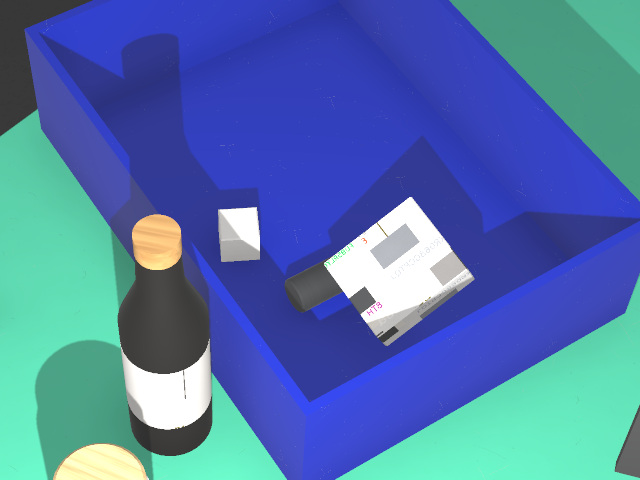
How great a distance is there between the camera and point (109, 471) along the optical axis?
3.085 feet

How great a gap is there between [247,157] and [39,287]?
205 mm

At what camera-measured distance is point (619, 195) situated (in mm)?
1116

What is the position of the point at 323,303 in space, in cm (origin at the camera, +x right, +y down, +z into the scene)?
(0.3, 4.9, 118.8)

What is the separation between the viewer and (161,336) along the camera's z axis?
0.989m

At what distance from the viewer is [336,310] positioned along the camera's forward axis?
118.5cm

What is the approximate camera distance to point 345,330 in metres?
1.175

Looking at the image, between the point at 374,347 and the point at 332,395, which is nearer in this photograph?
the point at 332,395

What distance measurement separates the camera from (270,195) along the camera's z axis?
1248 millimetres

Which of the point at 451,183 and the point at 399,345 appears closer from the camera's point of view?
the point at 399,345

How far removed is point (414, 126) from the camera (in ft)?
4.252

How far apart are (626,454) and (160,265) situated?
0.329 metres

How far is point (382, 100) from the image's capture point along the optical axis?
1.312m

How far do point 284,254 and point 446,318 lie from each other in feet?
0.452

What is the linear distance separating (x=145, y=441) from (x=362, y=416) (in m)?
0.165

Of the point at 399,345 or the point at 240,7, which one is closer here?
the point at 399,345

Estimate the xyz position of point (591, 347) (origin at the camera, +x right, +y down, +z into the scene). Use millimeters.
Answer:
(208, 82, 1178)

